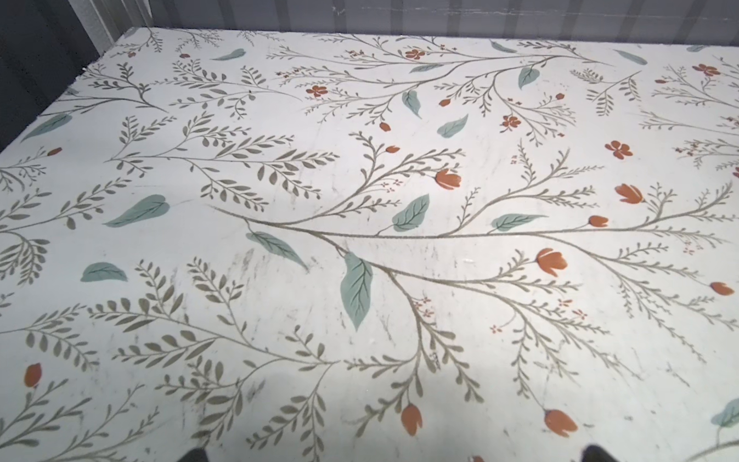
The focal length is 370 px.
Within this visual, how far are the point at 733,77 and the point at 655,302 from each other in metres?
0.245

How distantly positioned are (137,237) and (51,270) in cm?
3.9

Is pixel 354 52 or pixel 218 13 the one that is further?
pixel 218 13

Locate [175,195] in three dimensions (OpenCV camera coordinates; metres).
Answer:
(-0.110, -0.018, 0.221)

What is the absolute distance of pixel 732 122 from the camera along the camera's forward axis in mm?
246

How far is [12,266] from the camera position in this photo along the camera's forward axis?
19.2 centimetres

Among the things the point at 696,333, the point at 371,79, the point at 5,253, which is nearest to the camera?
the point at 696,333

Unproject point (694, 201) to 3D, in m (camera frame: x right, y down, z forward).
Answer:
(0.188, -0.016, 0.202)

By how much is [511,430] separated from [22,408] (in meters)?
0.189

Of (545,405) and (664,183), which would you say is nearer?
(545,405)

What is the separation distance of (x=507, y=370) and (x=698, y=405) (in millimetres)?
75

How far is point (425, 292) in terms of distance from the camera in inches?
6.78

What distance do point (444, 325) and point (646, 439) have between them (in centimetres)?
8.5

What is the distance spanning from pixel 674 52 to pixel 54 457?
0.469 meters

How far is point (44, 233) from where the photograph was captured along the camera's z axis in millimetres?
206

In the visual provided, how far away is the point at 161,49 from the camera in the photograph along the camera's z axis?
33.3 centimetres

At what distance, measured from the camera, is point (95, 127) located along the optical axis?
265mm

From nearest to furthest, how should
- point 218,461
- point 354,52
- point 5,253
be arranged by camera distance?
point 218,461 < point 5,253 < point 354,52

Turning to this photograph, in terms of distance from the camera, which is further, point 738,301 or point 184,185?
point 184,185

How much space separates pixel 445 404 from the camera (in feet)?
0.458

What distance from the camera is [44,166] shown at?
0.241 m

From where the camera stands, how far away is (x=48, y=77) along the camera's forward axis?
12.99 inches

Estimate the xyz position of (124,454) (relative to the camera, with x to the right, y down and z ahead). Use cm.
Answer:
(-8.8, 7.6, 13.5)
